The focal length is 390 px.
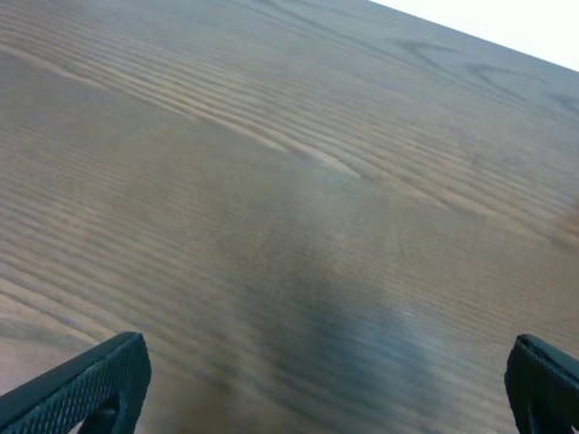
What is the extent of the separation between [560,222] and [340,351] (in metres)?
0.228

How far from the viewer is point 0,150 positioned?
0.280m

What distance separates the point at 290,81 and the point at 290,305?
234 mm

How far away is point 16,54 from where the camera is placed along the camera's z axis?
1.135 feet

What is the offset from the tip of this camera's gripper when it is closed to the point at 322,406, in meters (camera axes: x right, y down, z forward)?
(0.009, 0.064, 0.105)

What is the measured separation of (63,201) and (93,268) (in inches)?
2.20

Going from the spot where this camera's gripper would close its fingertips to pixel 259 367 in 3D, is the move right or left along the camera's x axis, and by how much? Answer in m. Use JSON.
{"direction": "left", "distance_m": 0.023}

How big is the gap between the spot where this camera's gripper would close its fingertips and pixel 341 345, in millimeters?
135

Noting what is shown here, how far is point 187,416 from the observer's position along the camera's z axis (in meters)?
0.192

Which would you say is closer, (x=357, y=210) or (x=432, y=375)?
(x=432, y=375)

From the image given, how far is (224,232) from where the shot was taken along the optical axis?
0.260 meters

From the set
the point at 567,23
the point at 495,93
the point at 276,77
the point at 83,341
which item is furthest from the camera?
the point at 567,23

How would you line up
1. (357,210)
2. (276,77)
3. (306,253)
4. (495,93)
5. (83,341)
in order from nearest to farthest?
1. (83,341)
2. (306,253)
3. (357,210)
4. (276,77)
5. (495,93)

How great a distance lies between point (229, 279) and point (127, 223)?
7.5 centimetres

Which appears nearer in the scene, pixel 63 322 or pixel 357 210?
pixel 63 322

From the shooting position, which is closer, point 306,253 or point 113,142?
point 306,253

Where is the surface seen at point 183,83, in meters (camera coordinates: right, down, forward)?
(-0.092, -0.117, 0.354)

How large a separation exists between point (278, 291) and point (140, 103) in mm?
200

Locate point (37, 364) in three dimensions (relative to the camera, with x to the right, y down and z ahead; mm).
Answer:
(-121, 71, 199)

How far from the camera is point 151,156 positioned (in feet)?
0.965

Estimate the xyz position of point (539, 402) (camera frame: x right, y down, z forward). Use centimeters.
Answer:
(5.3, 3.9, 7.7)

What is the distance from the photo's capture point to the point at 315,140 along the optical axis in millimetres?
330

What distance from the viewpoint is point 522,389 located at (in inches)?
3.28

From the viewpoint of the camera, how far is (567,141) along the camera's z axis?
0.385 m

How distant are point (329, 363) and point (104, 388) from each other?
0.152 meters

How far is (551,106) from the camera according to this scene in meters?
0.426

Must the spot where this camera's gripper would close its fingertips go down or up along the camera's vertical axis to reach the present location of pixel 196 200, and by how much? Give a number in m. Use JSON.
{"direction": "up", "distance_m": 0.045}
